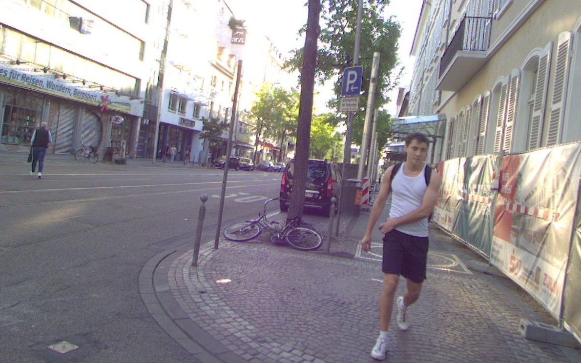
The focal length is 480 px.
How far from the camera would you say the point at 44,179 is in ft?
48.7

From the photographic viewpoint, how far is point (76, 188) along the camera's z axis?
13.7m

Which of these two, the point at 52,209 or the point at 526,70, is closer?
the point at 52,209

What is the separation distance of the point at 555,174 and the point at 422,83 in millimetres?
36679

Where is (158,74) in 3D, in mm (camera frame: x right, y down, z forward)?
(-12290, -9625, 43752)

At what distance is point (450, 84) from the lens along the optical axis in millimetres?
17349

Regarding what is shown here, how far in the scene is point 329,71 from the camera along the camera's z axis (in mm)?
26090

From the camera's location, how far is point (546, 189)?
6135 millimetres

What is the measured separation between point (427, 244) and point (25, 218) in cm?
686

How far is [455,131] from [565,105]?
10.7 m

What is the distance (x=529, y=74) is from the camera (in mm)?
9892

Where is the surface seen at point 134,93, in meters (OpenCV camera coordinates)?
(-13.25, -7.15, 39.70)

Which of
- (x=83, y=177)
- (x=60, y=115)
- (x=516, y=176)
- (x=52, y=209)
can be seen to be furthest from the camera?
(x=60, y=115)

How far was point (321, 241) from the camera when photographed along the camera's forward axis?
8716 millimetres

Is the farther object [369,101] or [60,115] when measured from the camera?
[60,115]

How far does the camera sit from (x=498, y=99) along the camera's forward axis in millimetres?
12537

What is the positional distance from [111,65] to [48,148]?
21.7m

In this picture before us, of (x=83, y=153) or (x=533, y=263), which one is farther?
(x=83, y=153)

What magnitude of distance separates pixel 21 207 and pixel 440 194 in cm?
815

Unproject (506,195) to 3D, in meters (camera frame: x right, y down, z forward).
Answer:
(3.40, 0.20, 7.90)

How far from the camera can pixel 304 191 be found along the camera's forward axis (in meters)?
9.51

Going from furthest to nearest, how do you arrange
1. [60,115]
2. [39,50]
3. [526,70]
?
[60,115], [39,50], [526,70]

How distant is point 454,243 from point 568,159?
6608 millimetres
